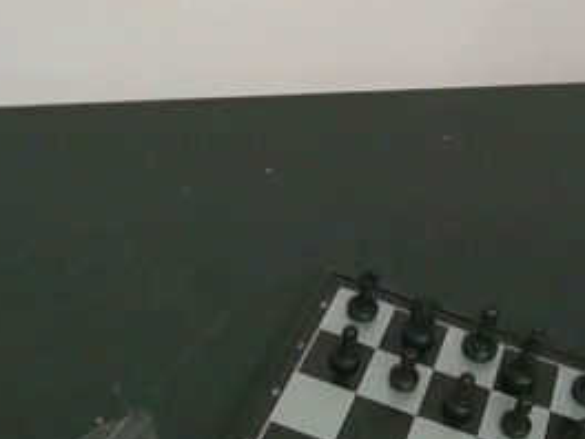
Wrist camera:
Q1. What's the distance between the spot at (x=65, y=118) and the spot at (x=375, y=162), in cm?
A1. approximately 20.9 centimetres

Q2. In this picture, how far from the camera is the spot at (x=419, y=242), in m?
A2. approximately 0.541 metres

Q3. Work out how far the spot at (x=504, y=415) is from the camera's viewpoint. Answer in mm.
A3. approximately 423 millimetres

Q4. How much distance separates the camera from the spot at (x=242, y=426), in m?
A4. approximately 0.417 metres

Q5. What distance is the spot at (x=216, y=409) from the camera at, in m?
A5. approximately 0.439 metres

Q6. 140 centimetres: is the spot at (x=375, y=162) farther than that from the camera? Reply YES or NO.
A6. NO

